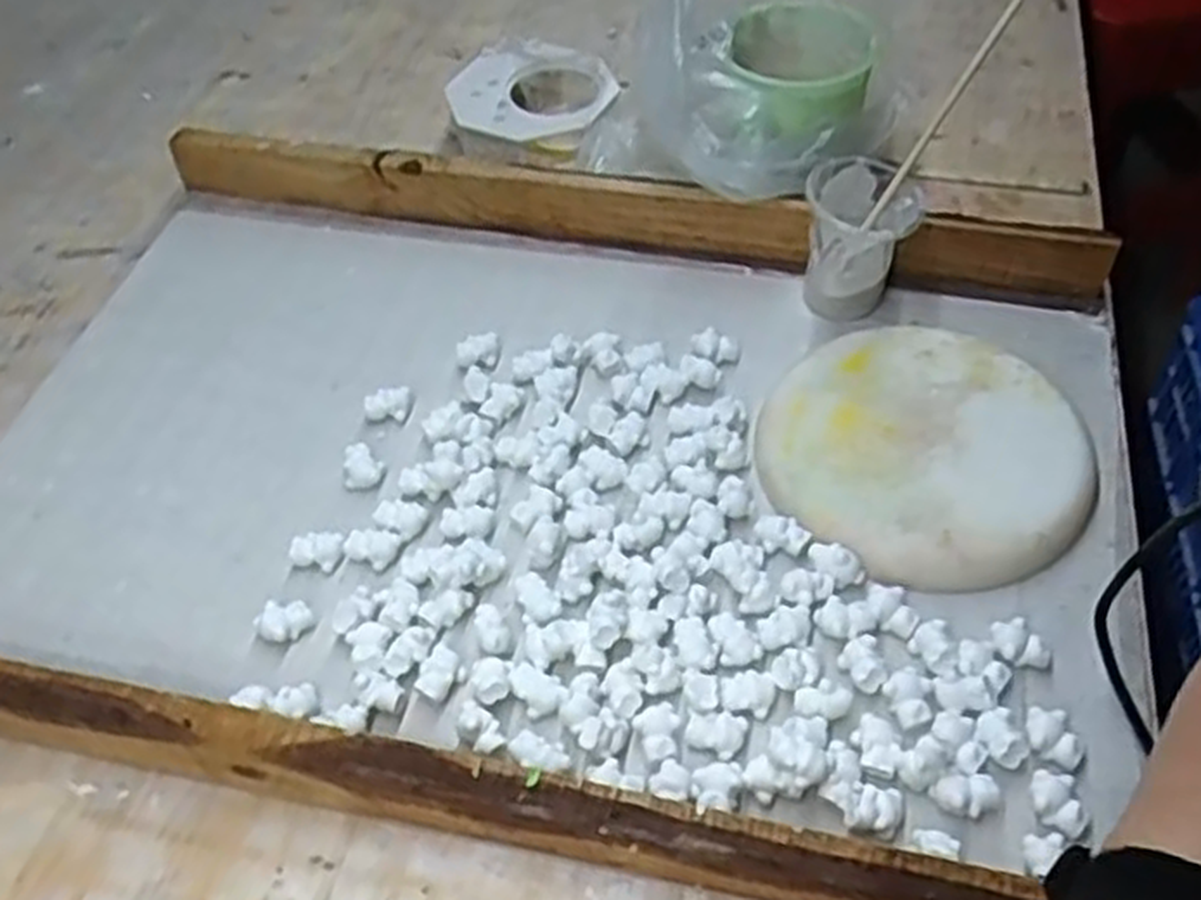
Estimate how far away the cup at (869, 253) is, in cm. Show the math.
Edge pixels: (858, 157), (858, 319)
Actual size ≈ 9.3 cm
Size in pixels = 319 - 157 = 162 px
Focal length ≈ 1060 px
Depth = focal length · actual size / size in pixels = 1060 · 9.3 / 162 = 60.9 cm
